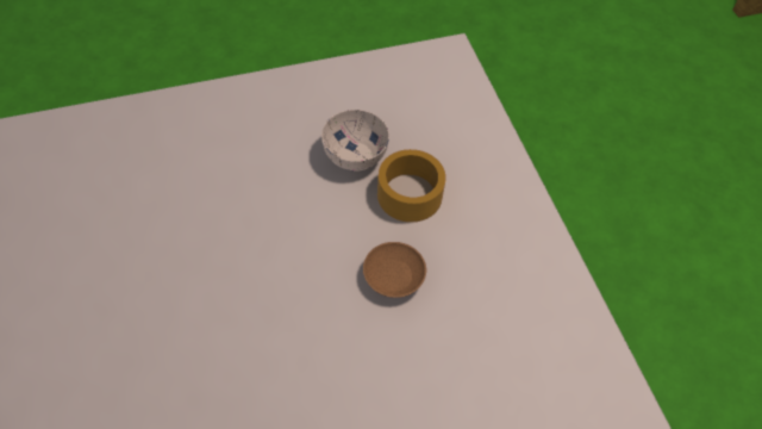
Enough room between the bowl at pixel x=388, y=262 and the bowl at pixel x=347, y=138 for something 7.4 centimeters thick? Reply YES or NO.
YES
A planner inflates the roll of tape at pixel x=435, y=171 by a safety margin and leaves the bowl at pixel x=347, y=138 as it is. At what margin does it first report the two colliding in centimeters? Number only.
1.0
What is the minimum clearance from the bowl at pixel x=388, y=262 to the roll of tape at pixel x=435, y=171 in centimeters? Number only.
5.0
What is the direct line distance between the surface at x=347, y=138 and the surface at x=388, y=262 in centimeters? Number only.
22.9
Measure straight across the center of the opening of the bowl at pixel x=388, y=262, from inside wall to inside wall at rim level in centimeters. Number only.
8.2
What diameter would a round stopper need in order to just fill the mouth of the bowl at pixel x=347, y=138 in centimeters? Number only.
9.8
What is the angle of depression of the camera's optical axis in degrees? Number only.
56
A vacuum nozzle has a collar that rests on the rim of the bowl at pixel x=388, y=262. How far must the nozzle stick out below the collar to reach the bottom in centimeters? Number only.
1.7
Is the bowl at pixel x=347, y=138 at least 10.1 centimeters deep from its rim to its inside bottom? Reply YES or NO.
NO
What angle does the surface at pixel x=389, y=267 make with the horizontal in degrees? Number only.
1
